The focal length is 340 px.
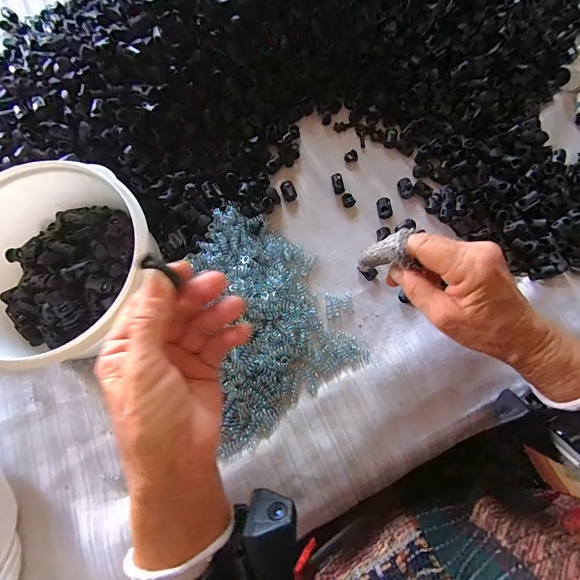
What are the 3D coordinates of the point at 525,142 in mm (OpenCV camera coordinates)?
(242, -152, 354)

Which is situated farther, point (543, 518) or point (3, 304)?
point (3, 304)

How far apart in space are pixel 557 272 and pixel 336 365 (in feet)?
0.734

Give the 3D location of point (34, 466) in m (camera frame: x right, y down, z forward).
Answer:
(-0.220, 0.152, 0.298)

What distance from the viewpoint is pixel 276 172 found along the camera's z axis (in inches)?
14.93

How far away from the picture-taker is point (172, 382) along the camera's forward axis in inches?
7.69

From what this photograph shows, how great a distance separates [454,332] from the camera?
25.0cm

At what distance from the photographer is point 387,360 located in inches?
12.25

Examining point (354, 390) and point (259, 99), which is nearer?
point (354, 390)

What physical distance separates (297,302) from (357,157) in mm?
180

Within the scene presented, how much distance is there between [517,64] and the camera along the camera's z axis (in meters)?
0.368

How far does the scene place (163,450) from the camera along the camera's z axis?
0.595 ft

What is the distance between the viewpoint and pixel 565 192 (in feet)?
1.124

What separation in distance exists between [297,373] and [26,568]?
0.868 ft

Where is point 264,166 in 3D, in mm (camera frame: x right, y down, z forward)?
(-28, -133, 371)

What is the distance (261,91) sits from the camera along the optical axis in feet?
1.237

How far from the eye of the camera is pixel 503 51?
0.358 metres

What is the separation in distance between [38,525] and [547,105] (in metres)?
0.648

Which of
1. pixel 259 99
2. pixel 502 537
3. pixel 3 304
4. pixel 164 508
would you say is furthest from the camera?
pixel 259 99

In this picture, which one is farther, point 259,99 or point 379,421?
point 259,99

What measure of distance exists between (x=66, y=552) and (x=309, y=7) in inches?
21.91

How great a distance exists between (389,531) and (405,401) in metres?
0.109

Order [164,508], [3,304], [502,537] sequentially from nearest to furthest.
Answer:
[164,508] < [502,537] < [3,304]
